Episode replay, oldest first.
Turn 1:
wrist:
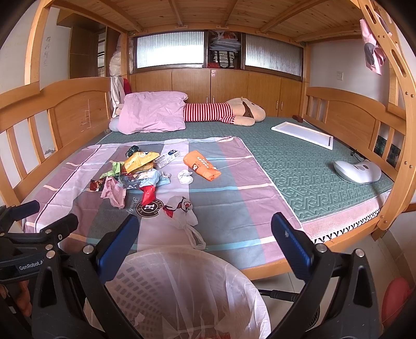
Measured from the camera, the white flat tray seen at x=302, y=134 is 1070 mm away.
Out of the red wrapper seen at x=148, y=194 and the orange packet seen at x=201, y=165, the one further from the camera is the orange packet.
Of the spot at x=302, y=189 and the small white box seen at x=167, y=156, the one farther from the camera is the small white box seen at x=167, y=156.
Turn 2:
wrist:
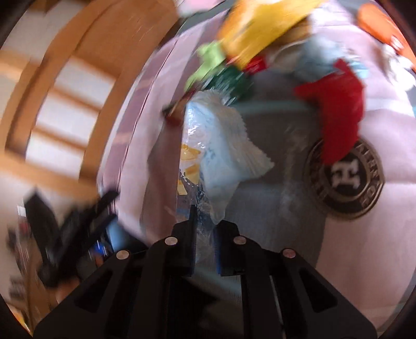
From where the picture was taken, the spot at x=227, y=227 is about 90 mm away.
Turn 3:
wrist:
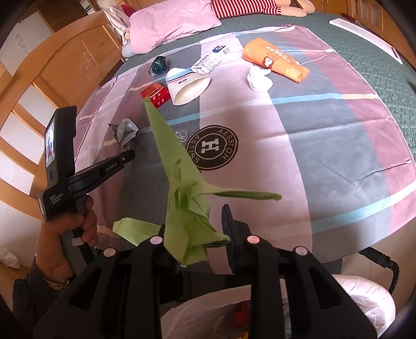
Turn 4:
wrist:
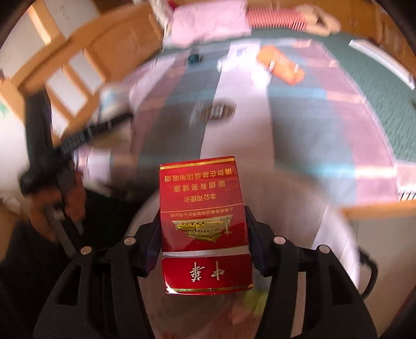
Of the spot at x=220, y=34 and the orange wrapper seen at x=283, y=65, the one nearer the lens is the orange wrapper seen at x=283, y=65.
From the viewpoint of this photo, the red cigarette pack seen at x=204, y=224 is 98 mm away.
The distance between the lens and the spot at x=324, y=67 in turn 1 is 1040 mm.
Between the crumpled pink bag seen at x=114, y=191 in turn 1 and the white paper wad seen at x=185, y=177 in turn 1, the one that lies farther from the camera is the white paper wad.
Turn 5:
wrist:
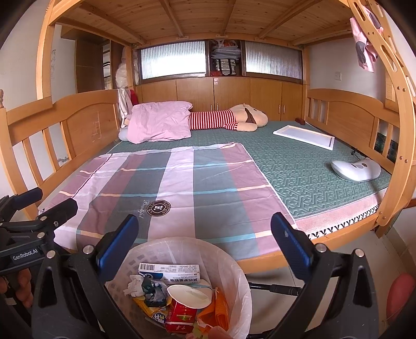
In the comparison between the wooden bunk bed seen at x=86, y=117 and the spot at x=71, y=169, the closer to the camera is the spot at x=71, y=169.
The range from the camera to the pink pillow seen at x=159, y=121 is 1165 mm.
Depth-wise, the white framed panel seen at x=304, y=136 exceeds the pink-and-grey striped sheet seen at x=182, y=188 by 518 mm.
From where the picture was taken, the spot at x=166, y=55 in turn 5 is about 1402 mm away.
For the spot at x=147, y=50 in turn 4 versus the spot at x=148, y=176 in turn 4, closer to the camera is the spot at x=148, y=176 in turn 4.
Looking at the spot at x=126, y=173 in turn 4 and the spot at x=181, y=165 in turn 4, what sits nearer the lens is the spot at x=181, y=165 in turn 4.
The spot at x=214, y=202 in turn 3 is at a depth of 202 mm.
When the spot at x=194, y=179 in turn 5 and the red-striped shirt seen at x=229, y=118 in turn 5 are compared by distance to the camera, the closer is the spot at x=194, y=179 in turn 5.
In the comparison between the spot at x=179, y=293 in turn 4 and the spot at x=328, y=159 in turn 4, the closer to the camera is the spot at x=179, y=293 in turn 4.
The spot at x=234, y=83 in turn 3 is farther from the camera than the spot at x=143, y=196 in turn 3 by 52 mm.
